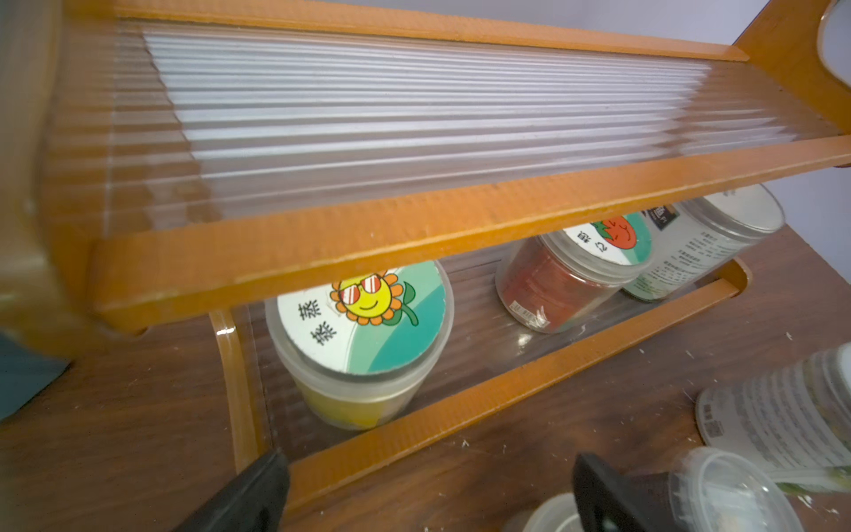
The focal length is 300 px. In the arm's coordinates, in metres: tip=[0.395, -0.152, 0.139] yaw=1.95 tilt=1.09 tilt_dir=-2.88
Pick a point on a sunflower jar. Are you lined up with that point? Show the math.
Sunflower jar: pixel (359, 333)
Spot straight below the gripper: (386, 484)
Error right in the picture ≈ -0.026 m
Error up in the picture ≈ 0.046 m
Picture right, in the arm's axes = (cos(yaw), sin(yaw)) = (cos(1.95), sin(1.95)) = (-0.370, 0.929)
Picture up, in the arm's axes = (-sin(yaw), cos(yaw)) = (-0.929, -0.370)
Move = error right * picture right + error up * picture up = -0.026 * (-0.370, 0.929) + 0.046 * (-0.929, -0.370) = (-0.033, -0.041) m
Goal = tip + move = (0.395, -0.152) + (-0.033, -0.041) = (0.362, -0.193) m
Length of the move = sqrt((-0.033)^2 + (-0.041)^2) = 0.053 m
Lined up (within 0.02 m)? 0.053 >= 0.02, so no
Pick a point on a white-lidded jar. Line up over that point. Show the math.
White-lidded jar: pixel (778, 418)
Spot straight below the gripper: (386, 484)
Error right in the picture ≈ 0.268 m
Error up in the picture ≈ 0.037 m
Picture right, in the arm's axes = (cos(yaw), sin(yaw)) = (cos(1.95), sin(1.95)) = (-0.370, 0.929)
Picture up, in the arm's axes = (-sin(yaw), cos(yaw)) = (-0.929, -0.370)
Move = error right * picture right + error up * picture up = 0.268 * (-0.370, 0.929) + 0.037 * (-0.929, -0.370) = (-0.134, 0.235) m
Goal = tip + move = (0.395, -0.152) + (-0.134, 0.235) = (0.261, 0.083) m
Length of the move = sqrt((-0.134)^2 + 0.235^2) = 0.271 m
Already lined up (within 0.02 m)? 0.271 >= 0.02, so no
